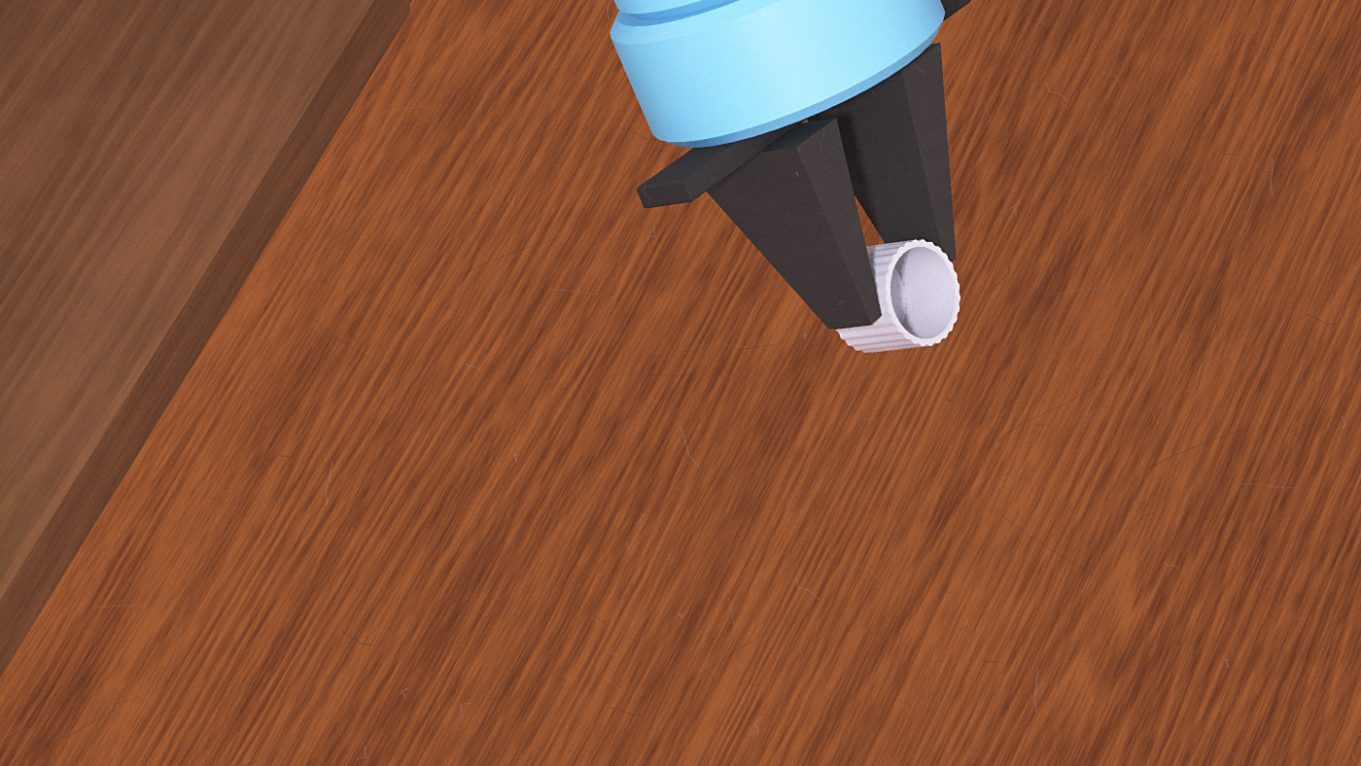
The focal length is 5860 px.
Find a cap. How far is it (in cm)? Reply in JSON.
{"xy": [908, 297], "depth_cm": 152.6}
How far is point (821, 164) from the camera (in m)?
1.472
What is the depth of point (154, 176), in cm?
166.8
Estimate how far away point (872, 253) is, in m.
1.507
